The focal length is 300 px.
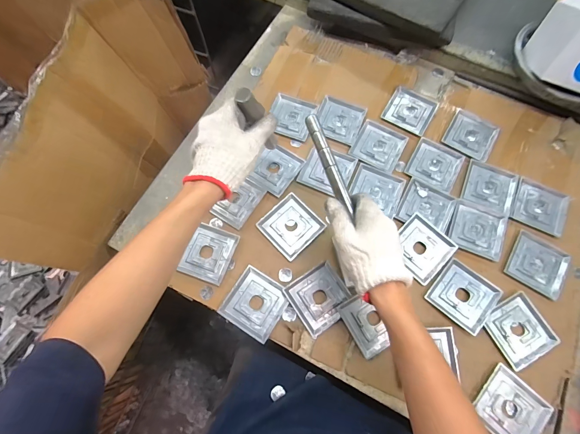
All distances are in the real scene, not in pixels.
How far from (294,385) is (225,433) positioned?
12.1cm

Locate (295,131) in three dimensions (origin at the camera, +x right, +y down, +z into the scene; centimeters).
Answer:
(1.1, -16.9, 58.8)

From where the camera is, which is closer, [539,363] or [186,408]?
[539,363]

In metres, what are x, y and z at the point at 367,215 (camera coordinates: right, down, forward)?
(0.096, -0.001, 0.367)

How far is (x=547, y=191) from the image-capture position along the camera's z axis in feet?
1.82

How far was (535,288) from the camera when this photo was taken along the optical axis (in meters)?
0.48

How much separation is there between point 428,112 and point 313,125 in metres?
0.32

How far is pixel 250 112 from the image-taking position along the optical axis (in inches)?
16.39

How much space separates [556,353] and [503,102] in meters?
0.48

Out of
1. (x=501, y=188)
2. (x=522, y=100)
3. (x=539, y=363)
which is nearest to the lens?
(x=539, y=363)

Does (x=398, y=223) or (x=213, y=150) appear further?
(x=398, y=223)

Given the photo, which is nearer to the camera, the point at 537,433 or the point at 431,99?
the point at 537,433

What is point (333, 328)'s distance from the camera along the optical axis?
1.544ft

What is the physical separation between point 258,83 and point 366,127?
242 millimetres

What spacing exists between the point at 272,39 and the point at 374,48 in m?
0.23

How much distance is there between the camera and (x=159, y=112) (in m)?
0.72

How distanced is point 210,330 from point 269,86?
90.7 centimetres

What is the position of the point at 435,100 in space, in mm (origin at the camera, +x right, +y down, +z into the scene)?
(303, -243, 618)

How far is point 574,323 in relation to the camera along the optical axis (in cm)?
47.0

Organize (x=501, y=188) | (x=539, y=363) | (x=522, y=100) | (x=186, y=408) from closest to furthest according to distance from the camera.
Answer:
(x=539, y=363) → (x=501, y=188) → (x=522, y=100) → (x=186, y=408)

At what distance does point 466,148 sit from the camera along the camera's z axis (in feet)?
1.88

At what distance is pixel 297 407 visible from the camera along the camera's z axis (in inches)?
17.99

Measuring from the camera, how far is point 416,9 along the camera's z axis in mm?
577
